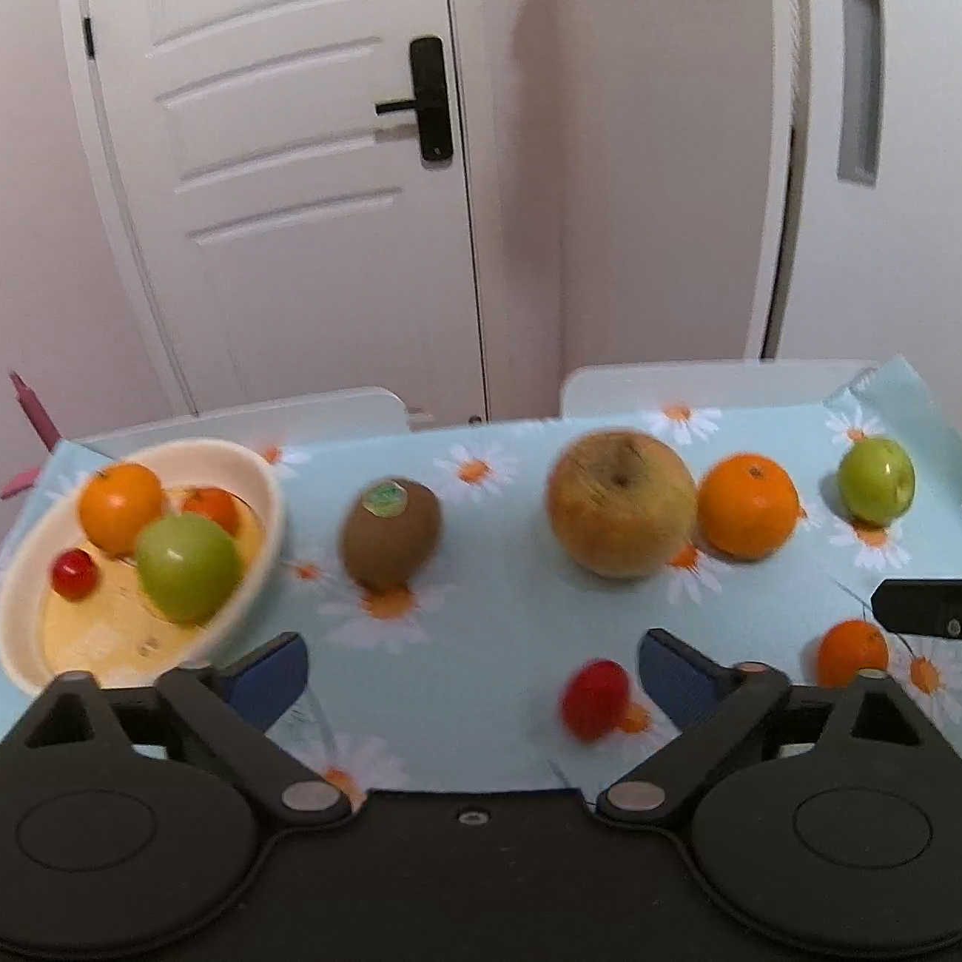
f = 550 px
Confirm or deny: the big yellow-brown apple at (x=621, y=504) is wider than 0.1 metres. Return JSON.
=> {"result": false}
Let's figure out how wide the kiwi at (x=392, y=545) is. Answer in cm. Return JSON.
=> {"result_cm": 4.7}
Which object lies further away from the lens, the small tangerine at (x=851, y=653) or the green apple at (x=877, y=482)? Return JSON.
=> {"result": "green apple"}
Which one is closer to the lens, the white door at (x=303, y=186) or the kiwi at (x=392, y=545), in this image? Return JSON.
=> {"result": "kiwi"}
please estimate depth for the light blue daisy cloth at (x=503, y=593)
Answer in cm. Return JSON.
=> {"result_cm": 27.2}
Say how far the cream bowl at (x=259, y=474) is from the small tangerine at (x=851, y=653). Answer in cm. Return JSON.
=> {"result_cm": 32.0}
